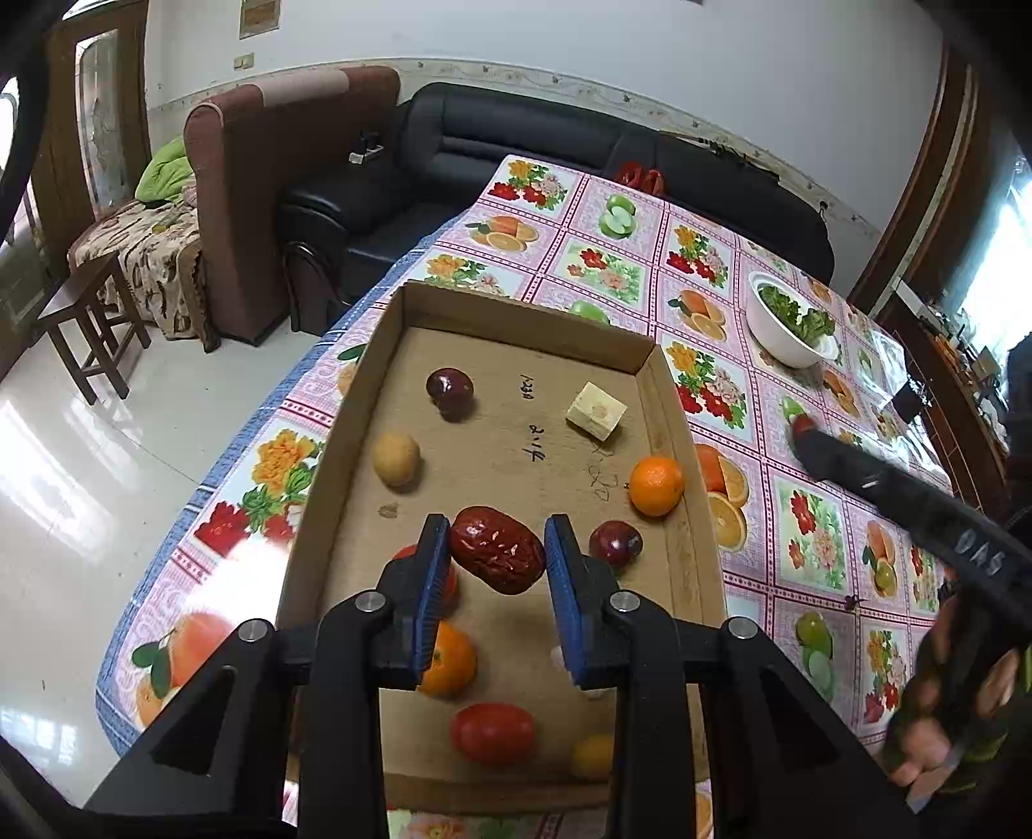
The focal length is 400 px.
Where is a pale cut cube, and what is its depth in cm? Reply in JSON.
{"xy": [595, 412], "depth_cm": 24.7}
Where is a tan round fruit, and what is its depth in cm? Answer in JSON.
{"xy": [397, 459], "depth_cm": 20.2}
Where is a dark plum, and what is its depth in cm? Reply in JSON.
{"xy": [616, 543], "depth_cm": 19.4}
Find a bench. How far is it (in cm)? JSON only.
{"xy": [652, 259], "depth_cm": 44.7}
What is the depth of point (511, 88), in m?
1.217
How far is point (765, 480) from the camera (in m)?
0.277
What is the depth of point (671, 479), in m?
0.217
